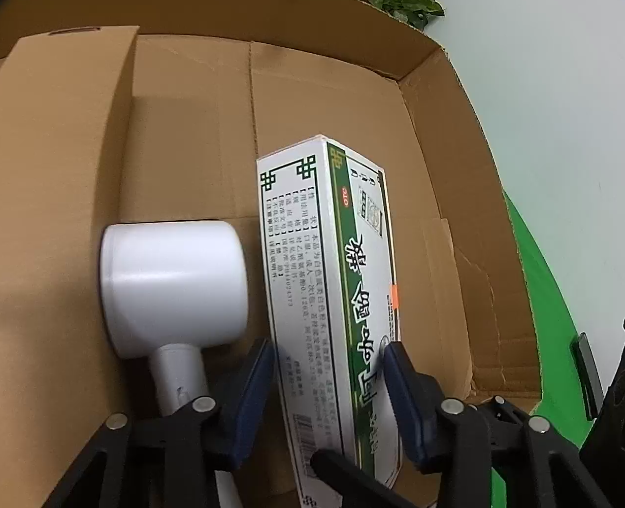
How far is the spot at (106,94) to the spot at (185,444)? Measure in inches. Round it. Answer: approx. 5in
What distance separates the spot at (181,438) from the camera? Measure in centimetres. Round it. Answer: approx. 6cm
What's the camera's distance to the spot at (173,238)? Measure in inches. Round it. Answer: approx. 4in
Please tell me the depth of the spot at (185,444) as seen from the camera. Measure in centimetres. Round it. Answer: approx. 6cm
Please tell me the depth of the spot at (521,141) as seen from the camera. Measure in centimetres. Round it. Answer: approx. 50cm
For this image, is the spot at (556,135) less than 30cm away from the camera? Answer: no
